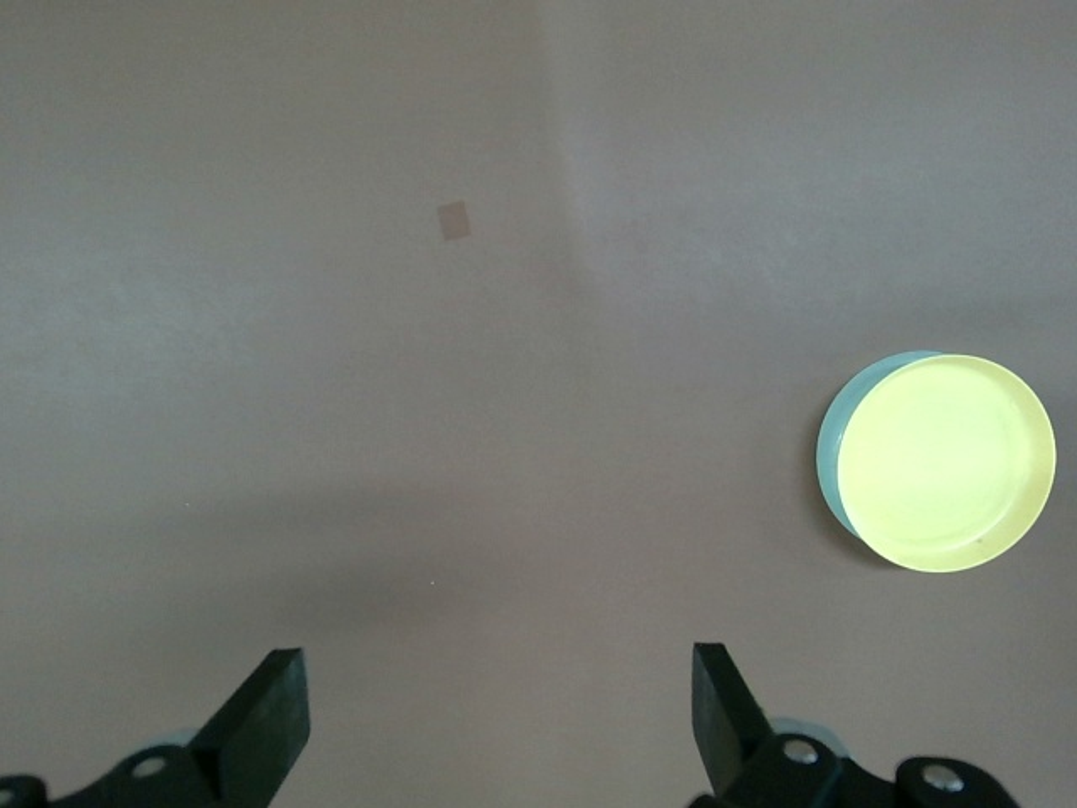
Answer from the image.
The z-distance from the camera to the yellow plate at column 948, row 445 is 55cm.
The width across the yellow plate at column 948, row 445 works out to 18cm.
